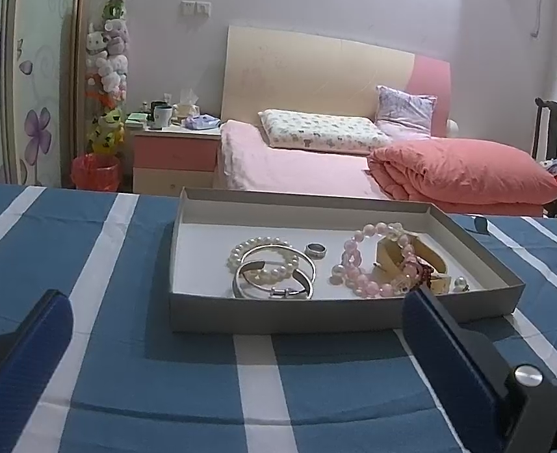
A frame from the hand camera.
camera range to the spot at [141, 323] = 0.28 m.
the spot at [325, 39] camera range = 2.15 m.
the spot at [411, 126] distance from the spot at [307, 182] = 1.12 m.
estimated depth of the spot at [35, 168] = 1.59 m.
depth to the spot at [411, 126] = 2.30 m.
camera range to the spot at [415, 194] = 1.38 m.
